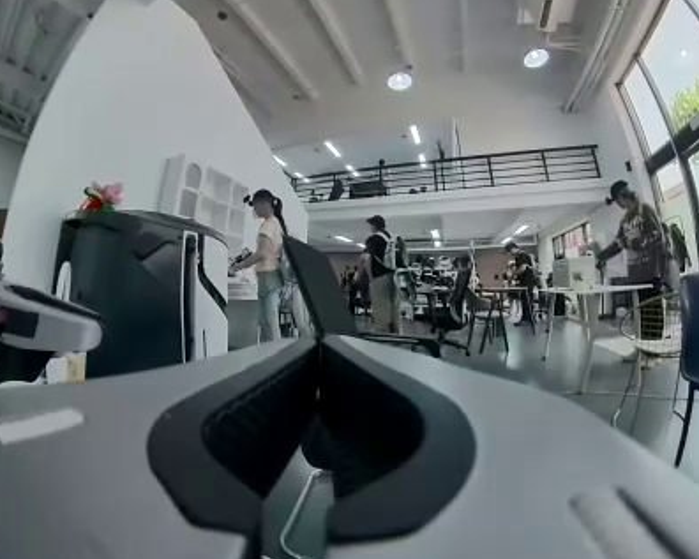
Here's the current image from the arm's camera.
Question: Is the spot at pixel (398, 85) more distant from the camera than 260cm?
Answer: Yes

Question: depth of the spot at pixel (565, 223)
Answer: Roughly 510cm

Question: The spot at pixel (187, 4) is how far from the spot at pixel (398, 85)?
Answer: Roughly 427cm

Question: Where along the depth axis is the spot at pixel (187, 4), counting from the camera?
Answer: Roughly 254cm

